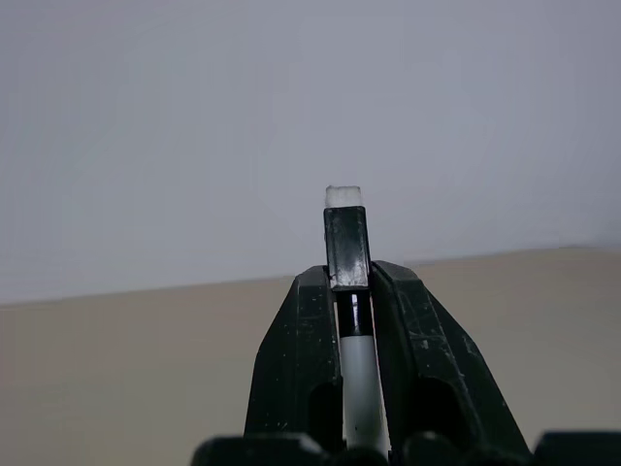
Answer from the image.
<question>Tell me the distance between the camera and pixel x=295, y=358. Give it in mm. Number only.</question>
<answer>64</answer>
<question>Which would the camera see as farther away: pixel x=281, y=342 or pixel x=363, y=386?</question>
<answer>pixel x=363, y=386</answer>
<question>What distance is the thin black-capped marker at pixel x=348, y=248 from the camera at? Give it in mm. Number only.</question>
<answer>97</answer>
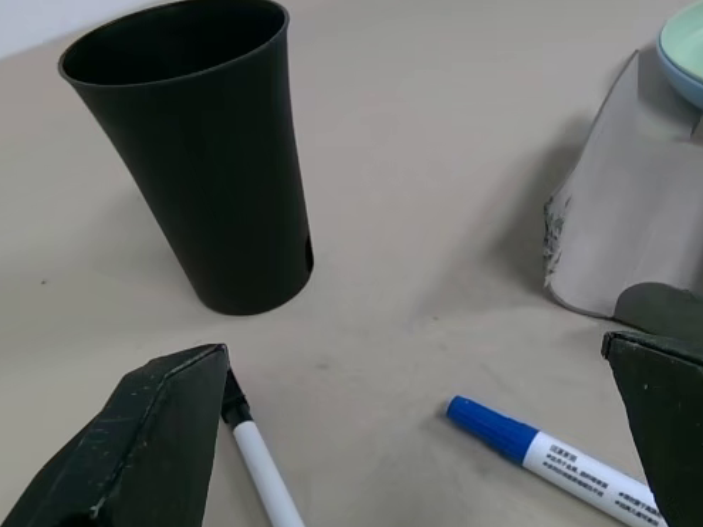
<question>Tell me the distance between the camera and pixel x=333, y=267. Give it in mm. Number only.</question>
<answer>243</answer>
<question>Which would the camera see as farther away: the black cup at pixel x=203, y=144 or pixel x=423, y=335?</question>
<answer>pixel x=423, y=335</answer>
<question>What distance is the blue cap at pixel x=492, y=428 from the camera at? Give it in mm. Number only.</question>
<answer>168</answer>
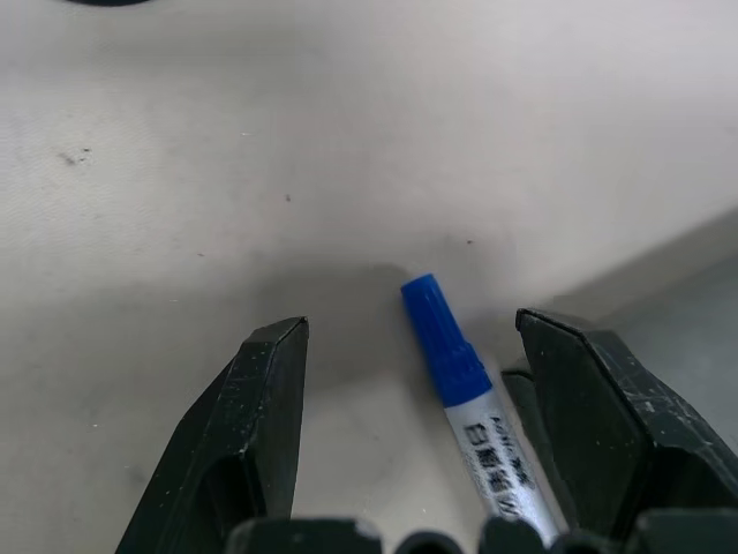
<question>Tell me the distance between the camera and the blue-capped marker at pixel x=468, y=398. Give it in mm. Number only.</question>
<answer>108</answer>
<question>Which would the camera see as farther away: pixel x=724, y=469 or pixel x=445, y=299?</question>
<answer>pixel x=445, y=299</answer>
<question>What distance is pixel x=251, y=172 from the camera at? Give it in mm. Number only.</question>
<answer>119</answer>
